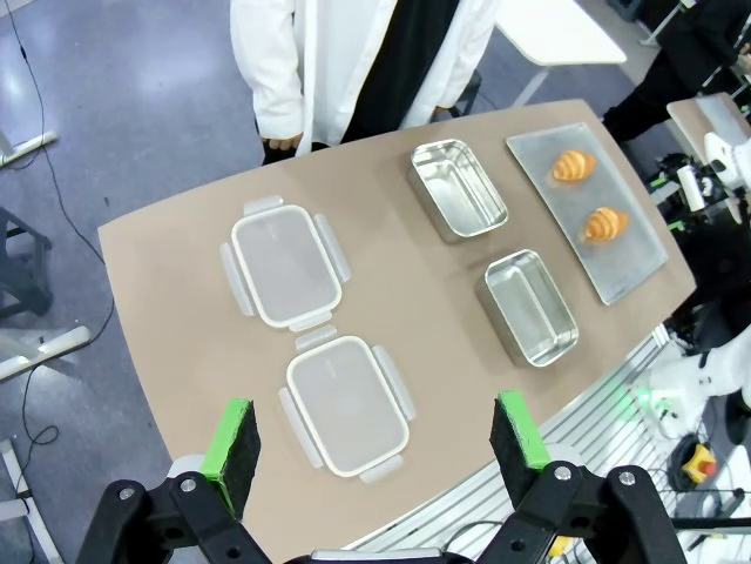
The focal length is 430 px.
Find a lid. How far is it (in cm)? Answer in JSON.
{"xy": [353, 417], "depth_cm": 59.0}
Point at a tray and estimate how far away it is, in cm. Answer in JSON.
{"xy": [616, 264], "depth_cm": 82.4}
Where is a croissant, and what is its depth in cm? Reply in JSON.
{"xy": [575, 165], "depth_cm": 83.3}
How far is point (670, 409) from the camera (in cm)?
84.2
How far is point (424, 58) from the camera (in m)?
0.681
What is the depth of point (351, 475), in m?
0.560
